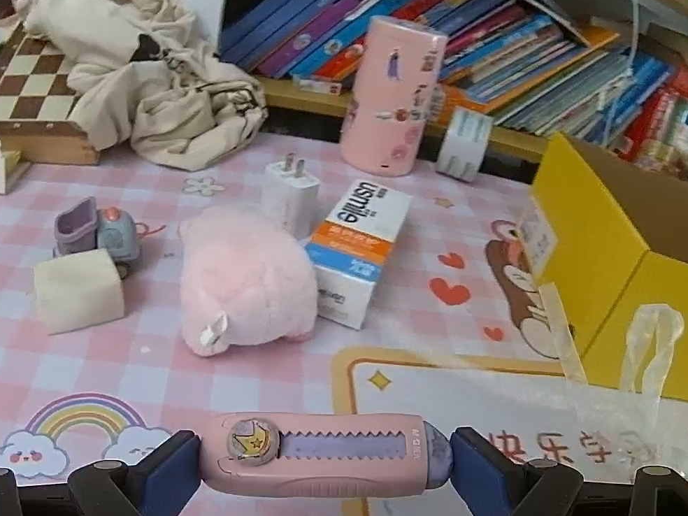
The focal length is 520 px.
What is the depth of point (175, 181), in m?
0.47
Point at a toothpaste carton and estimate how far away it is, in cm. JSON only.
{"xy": [362, 245], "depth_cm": 36.1}
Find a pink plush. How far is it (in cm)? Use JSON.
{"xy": [242, 280], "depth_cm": 27.1}
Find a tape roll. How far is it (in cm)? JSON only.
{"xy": [466, 144], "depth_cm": 54.1}
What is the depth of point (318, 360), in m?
0.33
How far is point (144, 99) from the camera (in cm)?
45.1
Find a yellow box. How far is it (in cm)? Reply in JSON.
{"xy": [669, 284], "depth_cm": 29.5}
